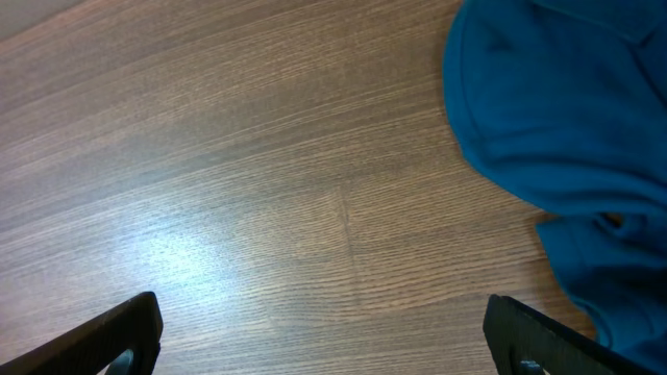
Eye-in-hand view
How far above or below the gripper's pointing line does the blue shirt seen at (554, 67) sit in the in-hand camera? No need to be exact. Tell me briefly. Around 50 mm up, I think.
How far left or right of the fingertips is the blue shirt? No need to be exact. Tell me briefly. 152 mm right to line up with the blue shirt.
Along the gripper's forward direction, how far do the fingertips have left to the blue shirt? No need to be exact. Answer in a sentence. It's 171 mm.
